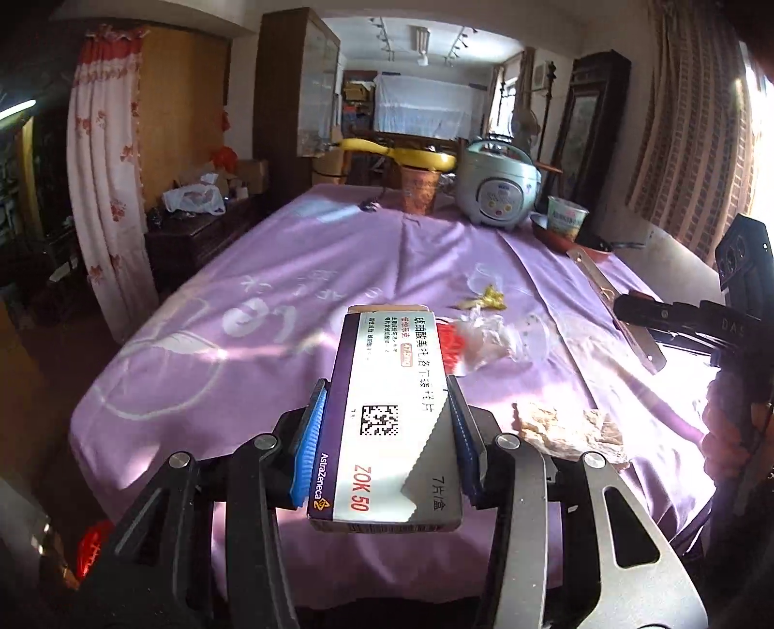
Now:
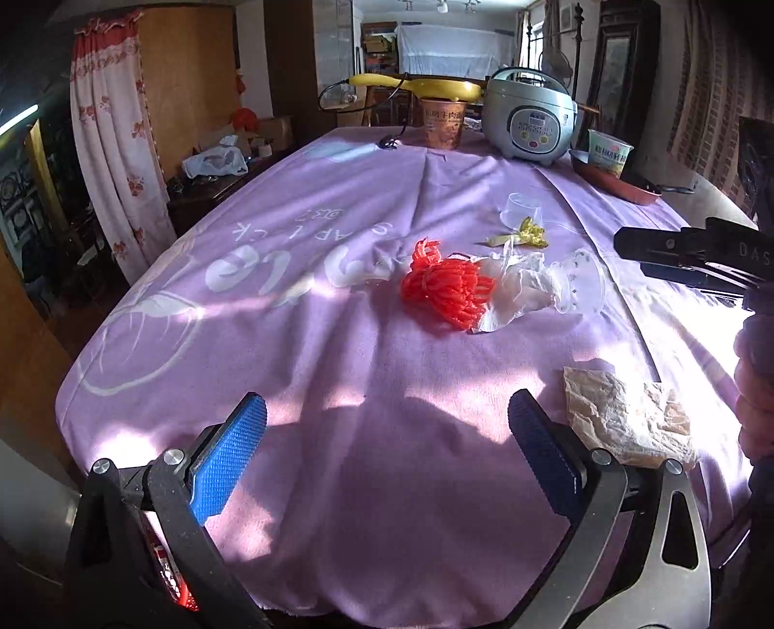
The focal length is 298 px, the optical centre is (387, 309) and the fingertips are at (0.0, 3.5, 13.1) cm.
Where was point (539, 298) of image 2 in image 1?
[498, 351]
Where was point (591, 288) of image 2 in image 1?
[540, 341]
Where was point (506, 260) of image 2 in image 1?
[473, 322]
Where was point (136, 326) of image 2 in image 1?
[160, 360]
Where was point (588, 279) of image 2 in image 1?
[538, 335]
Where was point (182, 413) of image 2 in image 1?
[219, 440]
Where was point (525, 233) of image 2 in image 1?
[487, 298]
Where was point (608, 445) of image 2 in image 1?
[553, 451]
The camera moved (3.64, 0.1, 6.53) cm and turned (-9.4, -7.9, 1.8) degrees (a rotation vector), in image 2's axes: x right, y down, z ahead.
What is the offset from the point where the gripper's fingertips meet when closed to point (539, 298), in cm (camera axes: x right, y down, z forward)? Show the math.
Match in image 1: (498, 351)
Lens distortion: small
Without the rotation = (498, 351) rotated by (9.4, 7.9, -1.8) degrees = (547, 299)
Shift in x = 547 - 539 = 8 px, too small to triangulate
Estimated depth ~ 20.7 cm
Right of the camera ~ 11.6 cm
Down from the camera ~ -0.8 cm
From the fingertips = (right, down, depth) - fingertips = (11.6, -0.8, 20.7) - (0.0, 3.5, 13.1) = (11.6, -4.3, 7.6) cm
Is that point where the fingertips would close? no
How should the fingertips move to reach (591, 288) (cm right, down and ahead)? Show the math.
Match in image 1: (540, 341)
Lens distortion: too large to triangulate
Estimated depth ~ 19.5 cm
Right of the camera ~ 16.1 cm
Down from the camera ~ -1.7 cm
From the fingertips = (right, down, depth) - fingertips = (16.1, -1.7, 19.5) - (0.0, 3.5, 13.1) = (16.1, -5.2, 6.4) cm
Is that point where the fingertips would close? no
